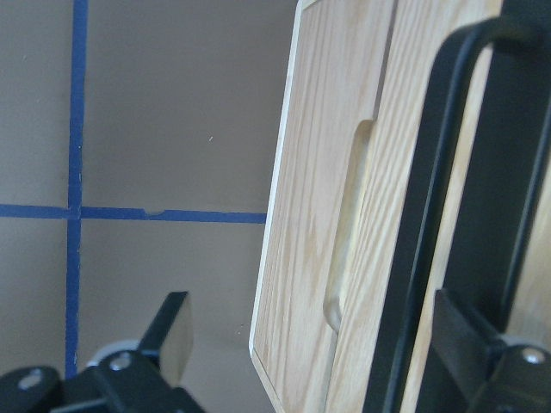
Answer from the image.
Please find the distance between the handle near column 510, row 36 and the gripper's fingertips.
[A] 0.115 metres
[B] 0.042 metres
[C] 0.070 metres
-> A
